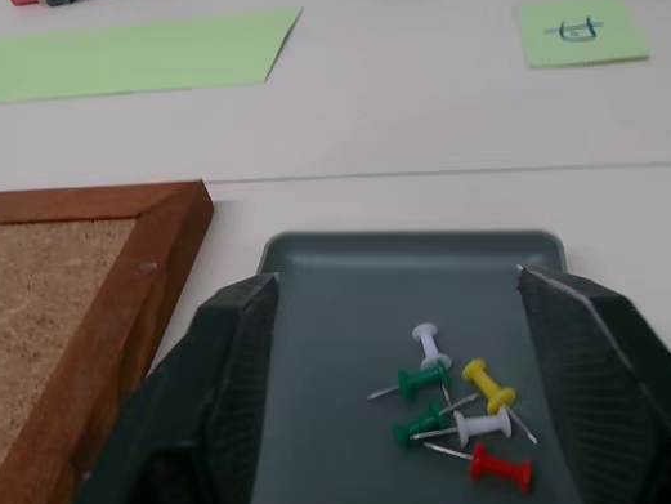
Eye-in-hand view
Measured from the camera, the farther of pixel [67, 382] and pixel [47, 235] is pixel [47, 235].
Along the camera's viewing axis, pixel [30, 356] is 15.5 cm out.
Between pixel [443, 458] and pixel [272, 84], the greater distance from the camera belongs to pixel [272, 84].
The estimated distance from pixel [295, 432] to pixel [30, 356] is 8.7 cm.
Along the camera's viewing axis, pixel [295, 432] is 13.1 cm out.
